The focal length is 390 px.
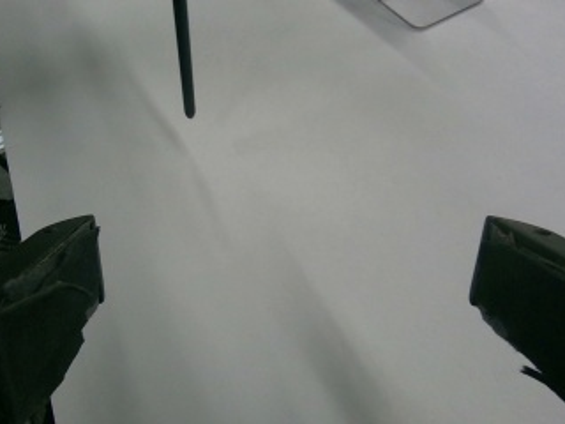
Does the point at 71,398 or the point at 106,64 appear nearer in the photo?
the point at 71,398

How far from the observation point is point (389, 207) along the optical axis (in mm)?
204

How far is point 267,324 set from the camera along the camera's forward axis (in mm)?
177

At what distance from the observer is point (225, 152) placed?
8.89 inches

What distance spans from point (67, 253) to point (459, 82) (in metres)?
0.24

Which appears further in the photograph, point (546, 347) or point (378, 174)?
point (378, 174)

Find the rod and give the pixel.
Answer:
[184,59]

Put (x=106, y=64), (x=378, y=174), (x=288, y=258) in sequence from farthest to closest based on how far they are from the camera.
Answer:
(x=106, y=64) > (x=378, y=174) > (x=288, y=258)

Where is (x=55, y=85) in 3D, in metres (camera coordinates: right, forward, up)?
(-0.164, 0.262, 0.091)

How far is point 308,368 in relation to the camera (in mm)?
168

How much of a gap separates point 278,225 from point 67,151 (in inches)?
5.71

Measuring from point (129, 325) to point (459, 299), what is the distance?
154 mm

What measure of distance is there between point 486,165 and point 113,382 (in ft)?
0.71

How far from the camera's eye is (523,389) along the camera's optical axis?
0.16 m

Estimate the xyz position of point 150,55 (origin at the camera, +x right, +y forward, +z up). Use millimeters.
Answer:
(-96, 271, 114)

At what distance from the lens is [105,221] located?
20.7 centimetres

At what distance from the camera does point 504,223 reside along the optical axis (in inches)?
3.31

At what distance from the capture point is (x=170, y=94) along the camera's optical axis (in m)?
0.25
